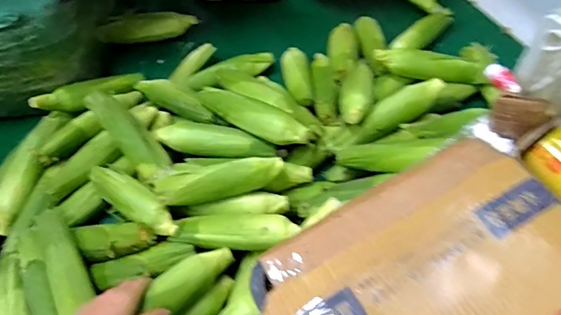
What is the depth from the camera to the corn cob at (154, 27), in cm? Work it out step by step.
Edges: (97, 29), (199, 22)
True size parallel to the image plane ≈ 23.1 cm
Size in pixels = √((199 − 97)² + (29 − 22)²) = 102 px
Focal length ≈ 440 px
Depth = focal length × true size / size in pixels = 440 × 23.1 / 102 = 99.6 cm
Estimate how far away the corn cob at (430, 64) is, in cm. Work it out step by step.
Edges: (373, 58), (483, 73)
True size parallel to the image plane ≈ 21.1 cm
Size in pixels = √((483 − 373)² + (73 − 58)²) = 111 px
Depth = focal length × true size / size in pixels = 440 × 21.1 / 111 = 83.6 cm
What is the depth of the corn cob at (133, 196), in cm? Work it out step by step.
Edges: (91, 168), (175, 231)
True size parallel to the image plane ≈ 17.1 cm
Size in pixels = √((175 − 91)² + (231 − 168)²) = 105 px
Depth = focal length × true size / size in pixels = 440 × 17.1 / 105 = 71.7 cm
